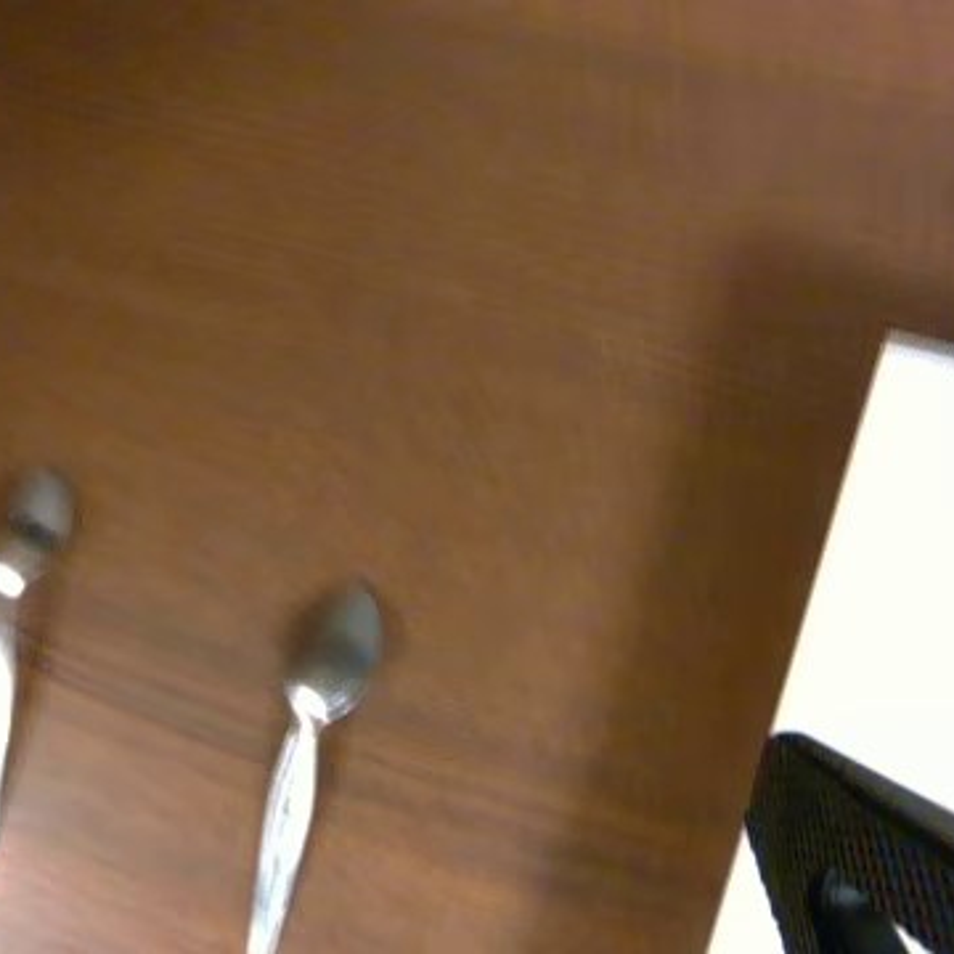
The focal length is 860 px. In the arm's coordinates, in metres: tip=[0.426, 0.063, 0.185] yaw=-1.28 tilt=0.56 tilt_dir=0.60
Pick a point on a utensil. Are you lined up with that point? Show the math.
Utensil: at (43, 507)
Where the gripper would land: (454, 627)
Offset right in the picture ≈ -0.146 m
Offset up in the picture ≈ 0.039 m
Picture right, in the arm's axes = (cos(yaw), sin(yaw)) = (cos(-1.28), sin(-1.28)) = (0.287, -0.958)
Picture up, in the arm's axes = (-sin(yaw), cos(yaw)) = (0.958, 0.287)
Move = offset right × picture right + offset up × picture up = -0.146 × (0.287, -0.958) + 0.039 × (0.958, 0.287) = (-0.005, 0.151) m
Goal = tip + move = (0.426, 0.063) + (-0.005, 0.151) = (0.421, 0.214) m
Length of the move = √((-0.005)² + 0.151²) = 0.151 m
Lined up (within 0.02 m)? 0.151 ≥ 0.02, so no
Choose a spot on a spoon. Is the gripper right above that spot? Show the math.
Spoon: at (327, 685)
Where the gripper would land: (454, 627)
Offset right in the picture ≈ -0.041 m
Offset up in the picture ≈ -0.020 m
Picture right, in the arm's axes = (cos(yaw), sin(yaw)) = (cos(-1.28), sin(-1.28)) = (0.287, -0.958)
Picture up, in the arm's axes = (-sin(yaw), cos(yaw)) = (0.958, 0.287)
Move = offset right × picture right + offset up × picture up = -0.041 × (0.287, -0.958) + (-0.020) × (0.958, 0.287) = (-0.031, 0.034) m
Goal = tip + move = (0.426, 0.063) + (-0.031, 0.034) = (0.395, 0.097) m
Length of the move = √((-0.031)² + 0.034²) = 0.046 m
Lined up (within 0.02 m)? 0.046 ≥ 0.02, so no
